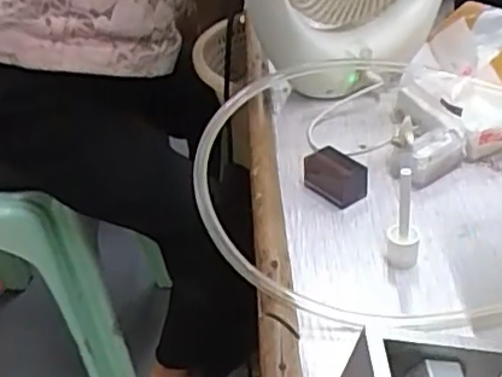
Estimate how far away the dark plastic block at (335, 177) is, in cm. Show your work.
Opposite edges: (304, 157), (365, 196)
Actual size ~ 4.8 cm
Size in pixels = sqrt((365 - 304)**2 + (196 - 157)**2) = 72 px
Focal length ~ 710 px
Depth = focal length * actual size / size in pixels = 710 * 4.8 / 72 = 47.3 cm
